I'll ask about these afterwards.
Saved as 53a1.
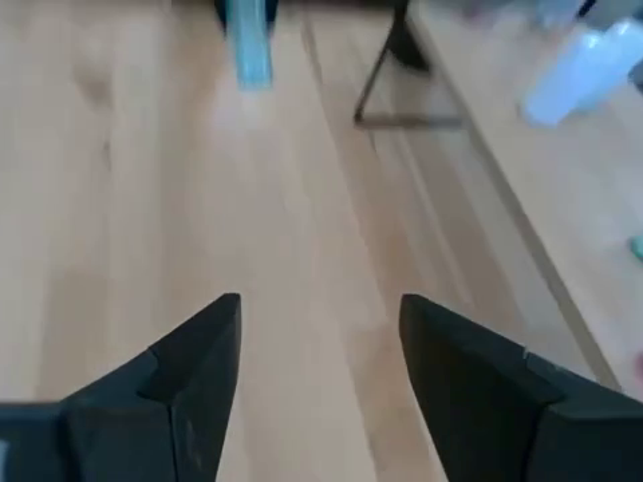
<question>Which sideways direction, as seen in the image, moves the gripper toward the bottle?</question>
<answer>right</answer>
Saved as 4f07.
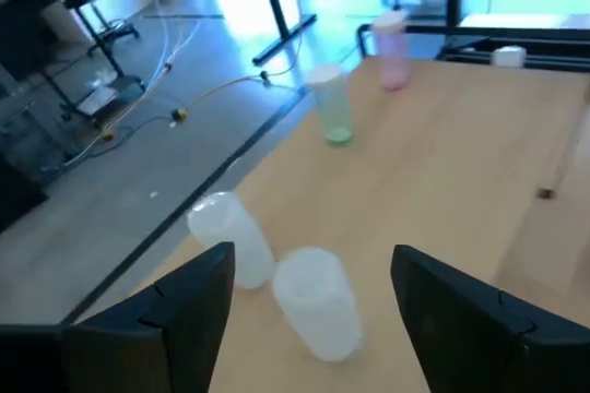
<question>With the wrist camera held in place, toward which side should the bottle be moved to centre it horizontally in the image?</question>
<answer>left</answer>
